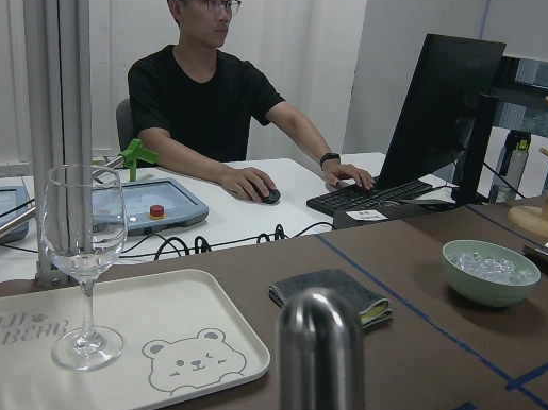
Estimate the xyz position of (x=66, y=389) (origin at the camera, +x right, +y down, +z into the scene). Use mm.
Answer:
(-196, 174, 474)

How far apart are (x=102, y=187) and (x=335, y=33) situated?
83.60 inches

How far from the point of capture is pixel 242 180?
50.06 inches

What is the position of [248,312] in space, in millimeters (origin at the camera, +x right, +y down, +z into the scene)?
(-32, 135, 622)

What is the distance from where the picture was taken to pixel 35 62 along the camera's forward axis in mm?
524

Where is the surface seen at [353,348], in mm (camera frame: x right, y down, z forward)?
(21, 38, 132)

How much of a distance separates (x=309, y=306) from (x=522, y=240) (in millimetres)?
926

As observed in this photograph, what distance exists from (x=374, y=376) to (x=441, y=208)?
791mm

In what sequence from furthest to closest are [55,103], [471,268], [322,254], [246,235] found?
[246,235]
[322,254]
[471,268]
[55,103]

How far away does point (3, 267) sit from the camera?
0.861 m

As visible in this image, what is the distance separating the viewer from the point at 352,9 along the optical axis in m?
2.261

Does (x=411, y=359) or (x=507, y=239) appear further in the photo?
(x=507, y=239)

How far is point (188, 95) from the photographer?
5.113ft

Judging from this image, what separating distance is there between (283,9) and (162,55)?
4.130 feet

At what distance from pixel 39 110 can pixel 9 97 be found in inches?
79.96

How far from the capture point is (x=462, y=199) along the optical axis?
1.162 meters

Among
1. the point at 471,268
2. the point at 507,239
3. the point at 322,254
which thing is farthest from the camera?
the point at 507,239

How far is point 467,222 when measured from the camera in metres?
0.993

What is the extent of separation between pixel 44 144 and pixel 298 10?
2.213m

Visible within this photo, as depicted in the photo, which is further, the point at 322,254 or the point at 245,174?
the point at 245,174

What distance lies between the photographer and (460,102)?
1137 mm

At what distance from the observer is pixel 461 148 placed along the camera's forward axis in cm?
127.0

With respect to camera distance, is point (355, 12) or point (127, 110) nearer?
point (127, 110)
